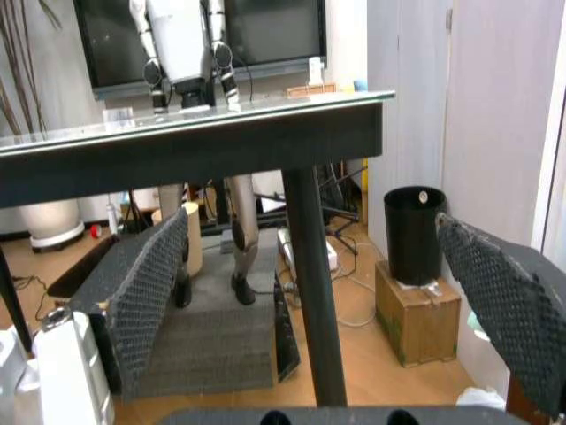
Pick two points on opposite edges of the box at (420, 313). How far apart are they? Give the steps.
Actual size ≈ 31.8 cm
Edges: (377, 313), (459, 313)
Apparent size = 459 - 377 = 82 px
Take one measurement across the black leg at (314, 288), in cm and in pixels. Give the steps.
Actual size ≈ 4.4 cm
Edges: (299, 290), (331, 286)
Apparent size = √((331 - 299)² + (290 - 286)²) = 32 px
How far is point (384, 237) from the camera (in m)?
1.66
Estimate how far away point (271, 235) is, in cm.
183.2
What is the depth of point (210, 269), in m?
1.55
